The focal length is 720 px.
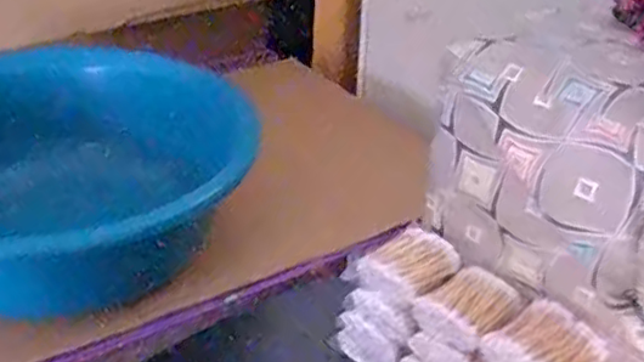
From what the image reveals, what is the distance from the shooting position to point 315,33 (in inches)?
45.69

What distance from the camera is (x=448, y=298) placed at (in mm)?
563

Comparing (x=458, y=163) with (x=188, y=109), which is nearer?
(x=458, y=163)

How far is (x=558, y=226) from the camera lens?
0.52 m

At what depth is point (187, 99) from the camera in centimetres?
87.8

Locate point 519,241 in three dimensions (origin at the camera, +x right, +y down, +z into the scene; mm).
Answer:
(152, 46, 562)

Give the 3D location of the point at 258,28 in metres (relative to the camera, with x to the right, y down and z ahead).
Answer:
(-0.104, -0.249, 1.170)

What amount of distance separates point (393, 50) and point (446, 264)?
0.51 meters

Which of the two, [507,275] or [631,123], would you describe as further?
[507,275]

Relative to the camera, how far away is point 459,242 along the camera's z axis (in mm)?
606

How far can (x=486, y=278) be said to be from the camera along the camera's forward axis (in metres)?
0.59

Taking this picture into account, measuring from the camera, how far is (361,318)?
61.0 centimetres

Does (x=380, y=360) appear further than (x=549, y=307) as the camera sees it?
Yes

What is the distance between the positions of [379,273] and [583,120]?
201mm

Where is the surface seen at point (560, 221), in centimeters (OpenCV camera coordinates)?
(16.8, 2.9, 51.4)

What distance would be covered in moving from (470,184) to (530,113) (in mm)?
88

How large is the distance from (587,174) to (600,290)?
0.293ft

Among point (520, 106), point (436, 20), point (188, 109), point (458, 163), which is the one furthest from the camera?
point (436, 20)

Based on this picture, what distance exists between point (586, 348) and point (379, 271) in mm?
163

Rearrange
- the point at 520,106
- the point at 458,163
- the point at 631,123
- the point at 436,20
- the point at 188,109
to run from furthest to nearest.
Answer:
the point at 436,20 > the point at 188,109 > the point at 458,163 > the point at 520,106 > the point at 631,123

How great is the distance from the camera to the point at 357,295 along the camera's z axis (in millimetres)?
606

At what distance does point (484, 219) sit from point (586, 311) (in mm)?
101

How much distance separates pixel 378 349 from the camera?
1.986ft
